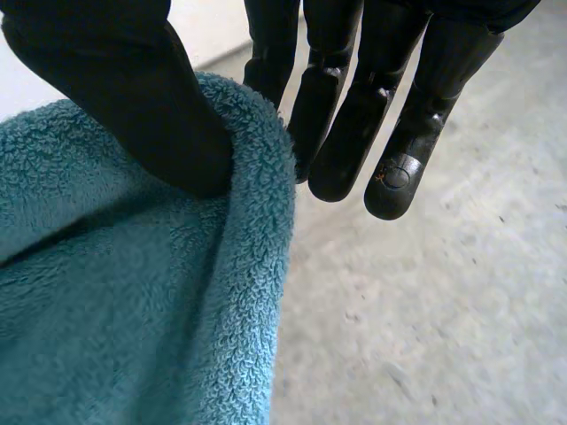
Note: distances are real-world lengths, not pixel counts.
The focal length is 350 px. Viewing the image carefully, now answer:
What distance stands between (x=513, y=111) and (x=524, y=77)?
0.403 ft

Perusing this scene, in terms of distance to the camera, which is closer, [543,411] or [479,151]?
[543,411]

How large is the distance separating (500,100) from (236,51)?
69.8 centimetres

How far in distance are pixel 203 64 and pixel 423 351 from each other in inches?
34.12

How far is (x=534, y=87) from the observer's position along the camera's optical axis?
34.29 inches

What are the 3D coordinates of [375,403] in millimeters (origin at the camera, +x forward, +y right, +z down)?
(589, 161, 330)

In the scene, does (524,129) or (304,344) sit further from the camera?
(524,129)

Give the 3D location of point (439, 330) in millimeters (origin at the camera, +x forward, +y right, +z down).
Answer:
(633, 291, 221)

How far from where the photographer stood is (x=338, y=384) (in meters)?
0.60

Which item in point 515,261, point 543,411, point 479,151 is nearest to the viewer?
point 543,411

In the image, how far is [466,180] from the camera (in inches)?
30.24

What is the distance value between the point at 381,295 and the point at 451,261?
0.523 feet

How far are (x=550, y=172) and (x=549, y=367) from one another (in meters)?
0.41

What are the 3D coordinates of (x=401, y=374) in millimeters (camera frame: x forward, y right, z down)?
(606, 212, 289)

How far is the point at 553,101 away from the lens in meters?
0.85

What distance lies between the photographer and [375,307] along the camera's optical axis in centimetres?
65.8

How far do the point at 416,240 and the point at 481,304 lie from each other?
0.537 feet

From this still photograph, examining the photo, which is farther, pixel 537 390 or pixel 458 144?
pixel 458 144

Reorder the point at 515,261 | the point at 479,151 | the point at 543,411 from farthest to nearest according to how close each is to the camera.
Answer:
the point at 479,151 > the point at 515,261 > the point at 543,411

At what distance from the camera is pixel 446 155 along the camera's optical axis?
2.626ft

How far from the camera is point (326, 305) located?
0.66 metres

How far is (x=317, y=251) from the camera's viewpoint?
71.3cm

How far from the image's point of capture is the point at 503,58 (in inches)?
36.22
